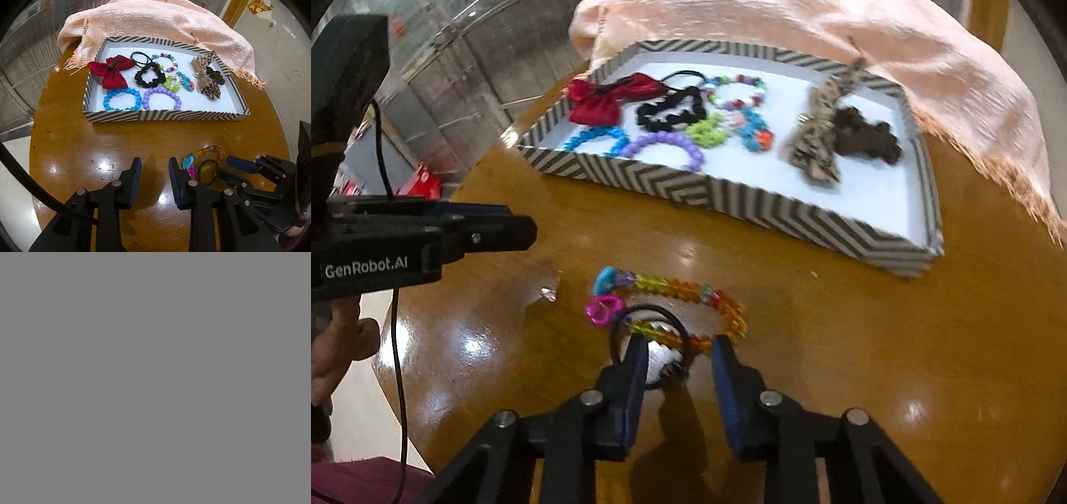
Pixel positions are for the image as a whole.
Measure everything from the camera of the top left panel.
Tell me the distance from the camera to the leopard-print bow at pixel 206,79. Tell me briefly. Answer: I'd say 23.5 cm.
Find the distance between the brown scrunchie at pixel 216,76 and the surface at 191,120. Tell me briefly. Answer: Looks like 15.5 cm.
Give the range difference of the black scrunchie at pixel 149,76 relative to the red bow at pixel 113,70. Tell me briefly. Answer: Close to 4.6 cm.
